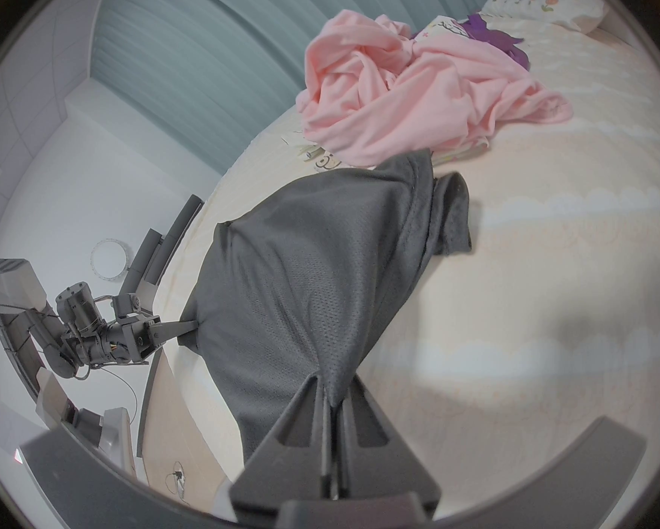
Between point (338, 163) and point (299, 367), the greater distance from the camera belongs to point (338, 163).
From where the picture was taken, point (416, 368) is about 8.1 cm away.
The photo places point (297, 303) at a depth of 12.1 cm.
